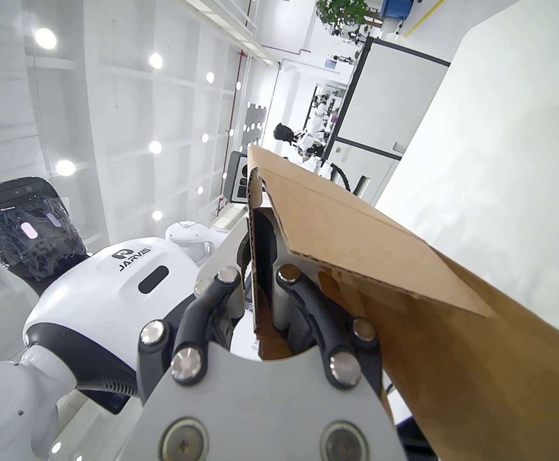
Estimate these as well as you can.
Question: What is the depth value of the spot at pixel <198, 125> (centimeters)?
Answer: Roughly 536.2 cm from the viewpoint.

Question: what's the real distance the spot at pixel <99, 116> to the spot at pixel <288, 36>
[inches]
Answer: It's about 208.7 in.

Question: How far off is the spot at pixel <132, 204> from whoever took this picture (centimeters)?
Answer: I'd say 429.7 cm.

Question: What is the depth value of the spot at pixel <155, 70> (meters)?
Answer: 3.892 m from the camera.

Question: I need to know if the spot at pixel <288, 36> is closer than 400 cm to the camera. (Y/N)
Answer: N.

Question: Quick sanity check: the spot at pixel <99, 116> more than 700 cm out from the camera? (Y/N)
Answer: N.

